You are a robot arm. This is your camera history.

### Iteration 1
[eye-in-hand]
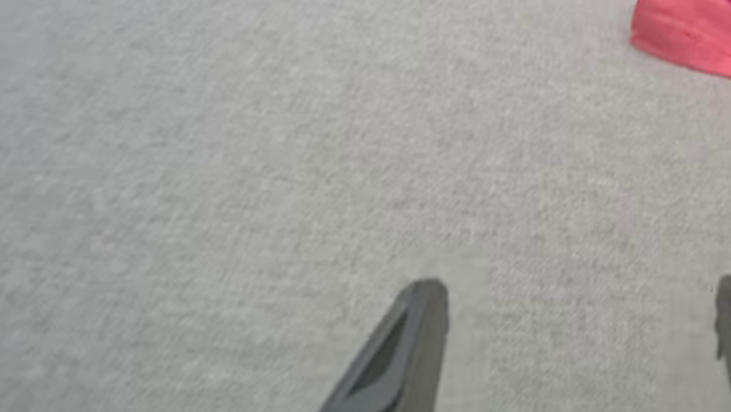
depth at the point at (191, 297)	0.167 metres.
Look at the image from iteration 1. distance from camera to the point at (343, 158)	0.204 metres.

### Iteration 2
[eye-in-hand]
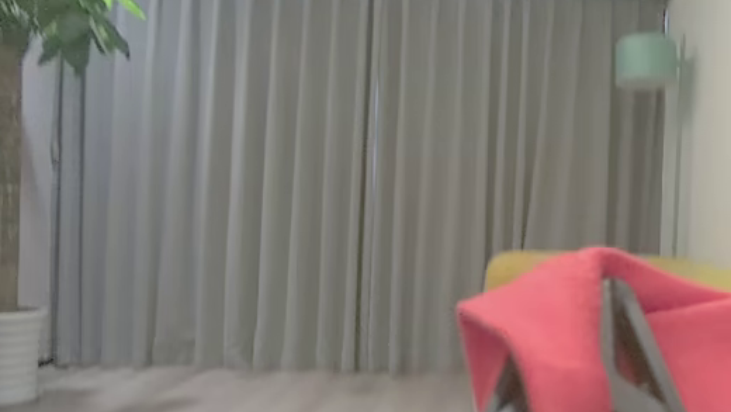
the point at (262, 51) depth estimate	3.679 metres.
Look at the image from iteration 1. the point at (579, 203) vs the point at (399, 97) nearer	The point at (579, 203).

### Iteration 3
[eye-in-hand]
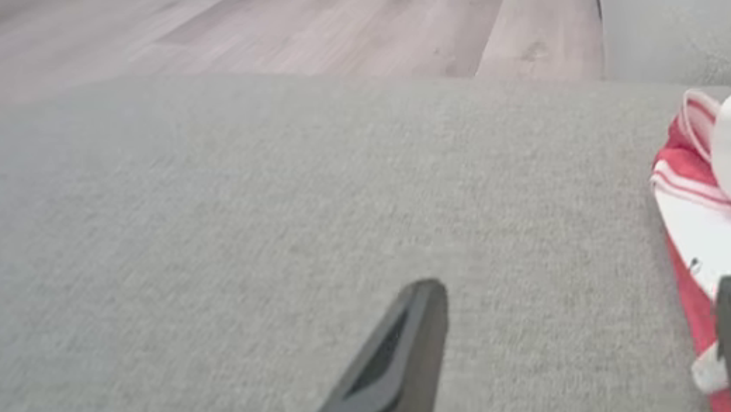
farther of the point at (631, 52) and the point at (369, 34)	The point at (369, 34).
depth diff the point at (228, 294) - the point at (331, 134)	-0.106 metres.
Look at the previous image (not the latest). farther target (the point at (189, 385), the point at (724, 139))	The point at (189, 385).
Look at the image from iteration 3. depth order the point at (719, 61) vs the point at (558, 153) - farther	The point at (719, 61).
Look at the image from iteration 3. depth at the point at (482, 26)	1.717 metres.
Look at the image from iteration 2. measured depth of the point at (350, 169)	3.606 metres.
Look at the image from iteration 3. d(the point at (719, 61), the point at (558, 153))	0.338 metres.
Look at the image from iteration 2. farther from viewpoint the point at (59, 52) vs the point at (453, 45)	The point at (453, 45).
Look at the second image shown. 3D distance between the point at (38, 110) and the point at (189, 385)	1.458 metres.
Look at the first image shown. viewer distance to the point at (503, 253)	0.177 metres.
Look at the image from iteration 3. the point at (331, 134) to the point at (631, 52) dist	0.540 metres.
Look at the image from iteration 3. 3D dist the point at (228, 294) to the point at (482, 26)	1.577 metres.
